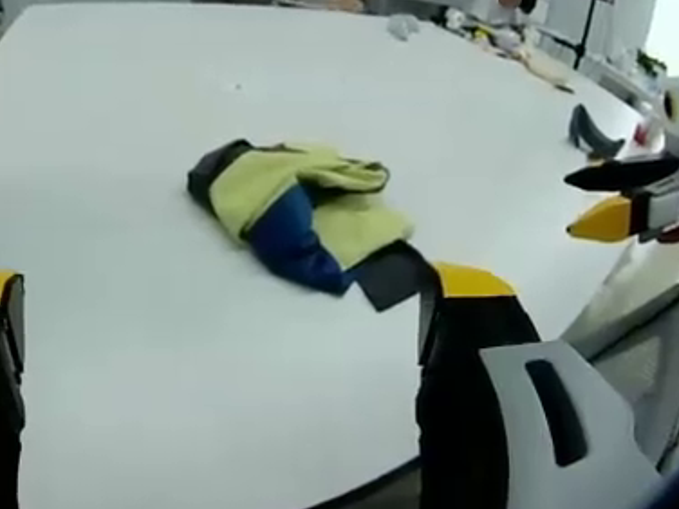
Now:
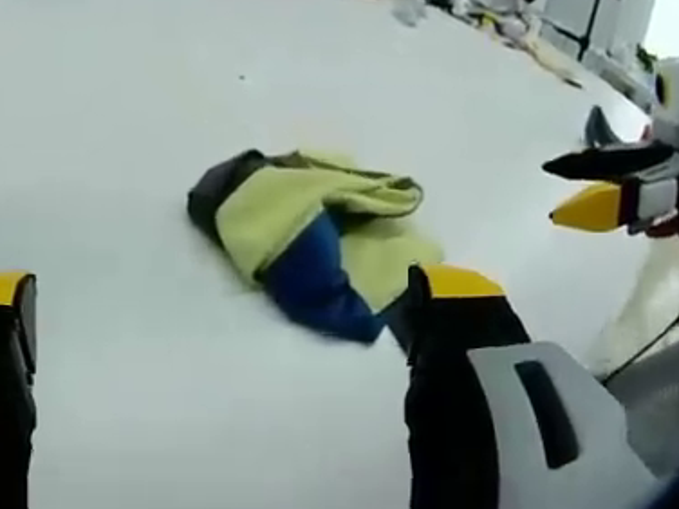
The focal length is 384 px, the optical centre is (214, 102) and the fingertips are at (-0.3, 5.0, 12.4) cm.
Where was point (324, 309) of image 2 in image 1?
[297, 264]
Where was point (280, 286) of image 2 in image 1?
[261, 244]
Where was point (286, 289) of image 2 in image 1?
[265, 247]
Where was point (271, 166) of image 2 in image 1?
[256, 151]
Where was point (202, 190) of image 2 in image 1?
[199, 170]
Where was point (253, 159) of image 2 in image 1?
[241, 146]
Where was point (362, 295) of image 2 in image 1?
[332, 254]
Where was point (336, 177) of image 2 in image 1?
[311, 159]
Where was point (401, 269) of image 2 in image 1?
[371, 237]
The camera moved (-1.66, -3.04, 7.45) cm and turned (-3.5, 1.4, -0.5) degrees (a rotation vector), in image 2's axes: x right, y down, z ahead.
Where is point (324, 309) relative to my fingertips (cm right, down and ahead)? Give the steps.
In image 1: (297, 264)
Lens distortion: too large to triangulate
Depth ≈ 24.7 cm
Right of the camera ≈ 8.2 cm
Down from the camera ≈ 15.5 cm
From the fingertips = (right, down, depth) − fingertips = (8.2, 15.5, 24.7) − (-0.3, 5.0, 12.4) = (8.5, 10.5, 12.3) cm
If I closed now, would that point be between the fingertips? no
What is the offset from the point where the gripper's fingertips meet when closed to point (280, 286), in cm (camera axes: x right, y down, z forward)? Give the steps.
In image 1: (261, 244)
Lens distortion: too large to triangulate
Depth ≈ 26.1 cm
Right of the camera ≈ 5.0 cm
Down from the camera ≈ 13.8 cm
From the fingertips = (right, down, depth) − fingertips = (5.0, 13.8, 26.1) − (-0.3, 5.0, 12.4) = (5.3, 8.8, 13.7) cm
If I closed now, would that point be between the fingertips? no
